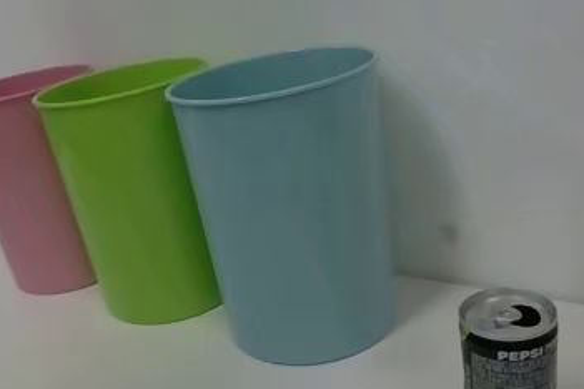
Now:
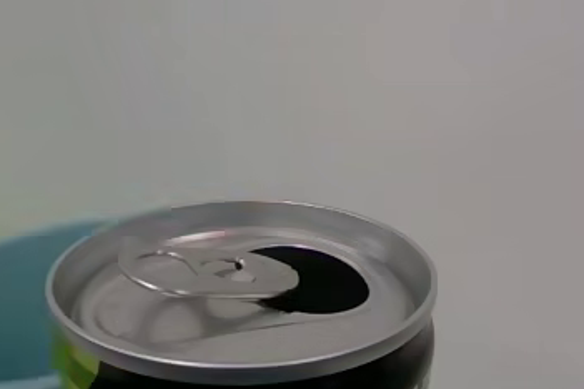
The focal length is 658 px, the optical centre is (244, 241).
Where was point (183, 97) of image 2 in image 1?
out of view
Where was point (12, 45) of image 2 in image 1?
out of view
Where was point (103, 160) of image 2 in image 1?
[301, 8]
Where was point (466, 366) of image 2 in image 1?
[527, 145]
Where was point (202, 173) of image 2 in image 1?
[360, 14]
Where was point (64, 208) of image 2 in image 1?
[275, 41]
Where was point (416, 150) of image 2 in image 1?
out of view
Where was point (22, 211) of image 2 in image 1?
[251, 45]
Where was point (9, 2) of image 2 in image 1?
out of view
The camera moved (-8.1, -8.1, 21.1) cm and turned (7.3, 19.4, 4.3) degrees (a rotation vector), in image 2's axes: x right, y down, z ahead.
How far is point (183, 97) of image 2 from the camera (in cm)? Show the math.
Match in image 1: out of view, so can't triangulate
Depth ≈ 33.1 cm
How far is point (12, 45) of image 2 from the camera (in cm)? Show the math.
Match in image 1: out of view, so can't triangulate
Depth ≈ 34.8 cm
